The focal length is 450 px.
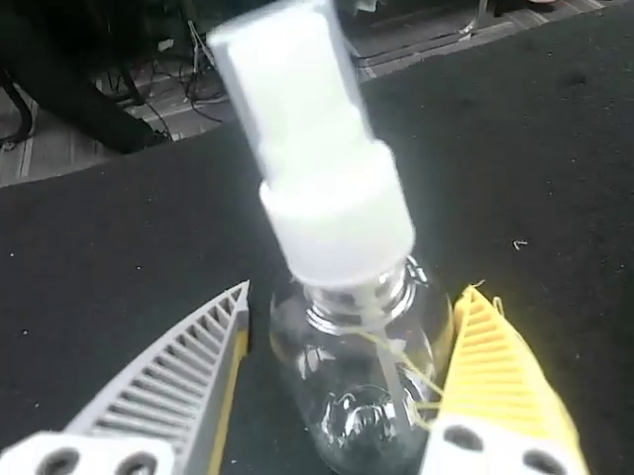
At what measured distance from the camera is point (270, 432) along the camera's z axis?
0.563 ft

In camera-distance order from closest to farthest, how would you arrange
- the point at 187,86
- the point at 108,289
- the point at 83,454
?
the point at 83,454 → the point at 108,289 → the point at 187,86

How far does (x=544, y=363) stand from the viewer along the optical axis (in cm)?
17.1

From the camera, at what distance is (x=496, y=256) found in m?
0.205

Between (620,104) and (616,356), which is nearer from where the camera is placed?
(616,356)

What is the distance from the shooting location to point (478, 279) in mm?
199

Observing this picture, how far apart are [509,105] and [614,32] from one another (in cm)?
11.1

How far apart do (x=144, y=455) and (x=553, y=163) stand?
236mm

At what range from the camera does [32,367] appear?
0.207 meters

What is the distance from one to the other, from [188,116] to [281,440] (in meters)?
1.456

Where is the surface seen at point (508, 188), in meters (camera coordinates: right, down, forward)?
(0.103, -0.022, 0.230)

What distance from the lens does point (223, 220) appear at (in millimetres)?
249

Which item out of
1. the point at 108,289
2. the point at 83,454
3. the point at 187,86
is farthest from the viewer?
the point at 187,86

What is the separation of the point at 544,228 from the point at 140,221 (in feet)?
0.697

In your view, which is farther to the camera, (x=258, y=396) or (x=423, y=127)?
(x=423, y=127)

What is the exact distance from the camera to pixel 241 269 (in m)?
0.225

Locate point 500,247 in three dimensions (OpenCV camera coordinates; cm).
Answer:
(9.0, 0.7, 20.8)

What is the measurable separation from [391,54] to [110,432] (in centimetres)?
159.4

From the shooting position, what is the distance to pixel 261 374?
18.7 centimetres

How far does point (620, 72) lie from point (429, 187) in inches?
5.95

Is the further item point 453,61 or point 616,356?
point 453,61

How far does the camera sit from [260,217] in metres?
0.247

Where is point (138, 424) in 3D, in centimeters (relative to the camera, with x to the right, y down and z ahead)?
(-3.1, 3.5, 8.3)
